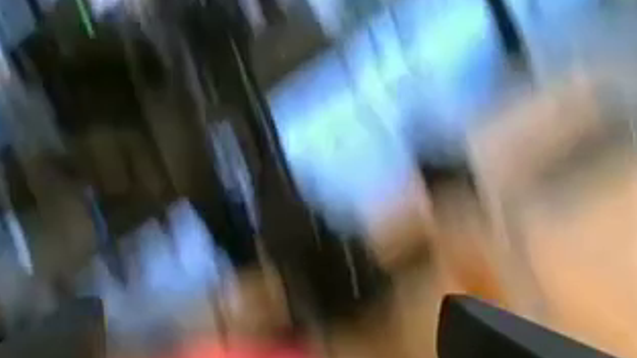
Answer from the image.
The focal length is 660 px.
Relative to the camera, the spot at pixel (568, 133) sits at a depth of 80.8 centimetres.
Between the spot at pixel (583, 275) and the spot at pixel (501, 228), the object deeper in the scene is the spot at pixel (583, 275).
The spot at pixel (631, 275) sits 63.3 centimetres from the camera.
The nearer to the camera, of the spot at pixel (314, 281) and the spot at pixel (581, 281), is the spot at pixel (581, 281).
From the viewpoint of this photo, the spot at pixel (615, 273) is 64.3 centimetres away.
